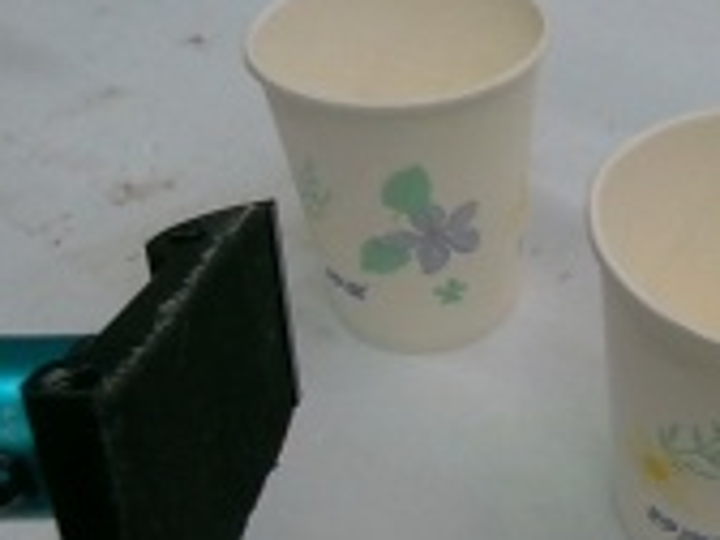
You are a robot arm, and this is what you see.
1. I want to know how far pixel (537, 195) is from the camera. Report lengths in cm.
Around 30.2 centimeters.
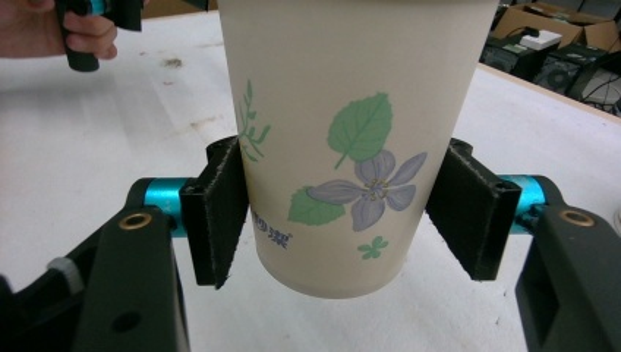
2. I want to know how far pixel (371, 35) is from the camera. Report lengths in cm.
Around 5.6 centimeters.
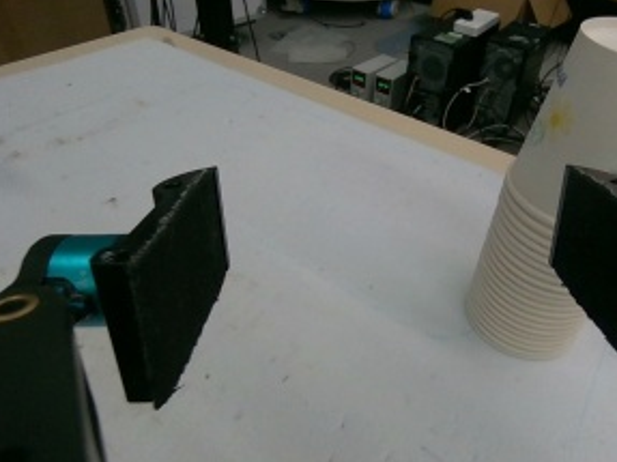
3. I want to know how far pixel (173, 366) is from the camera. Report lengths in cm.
Around 8.5 centimeters.
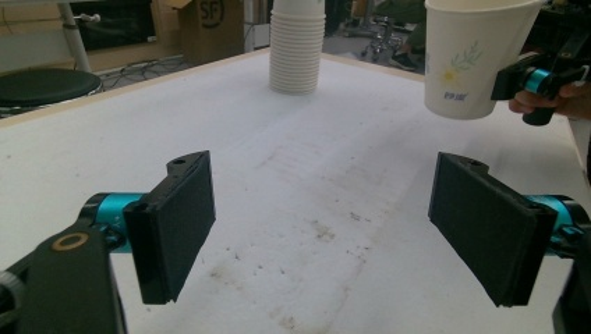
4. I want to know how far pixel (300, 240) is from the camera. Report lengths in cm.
Around 20.7 centimeters.
